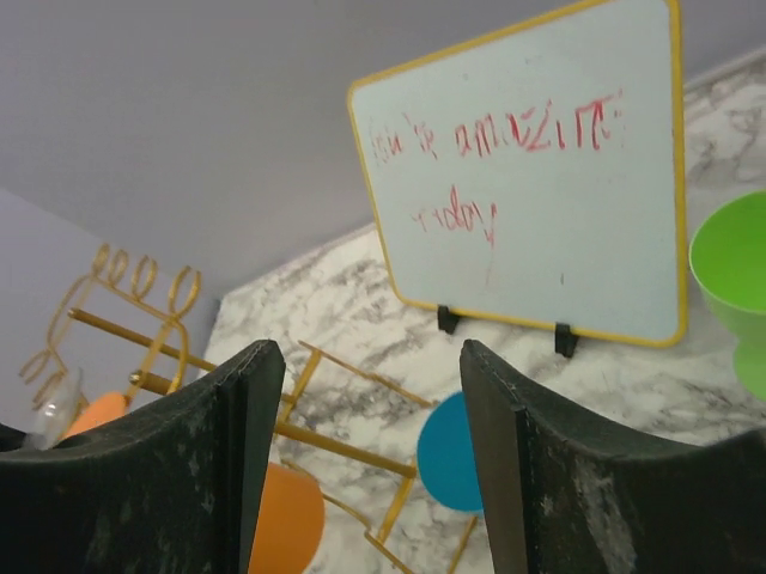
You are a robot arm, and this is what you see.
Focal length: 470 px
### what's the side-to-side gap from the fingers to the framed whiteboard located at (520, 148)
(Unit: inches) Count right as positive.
5.0

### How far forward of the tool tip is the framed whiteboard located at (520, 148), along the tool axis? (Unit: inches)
11.2

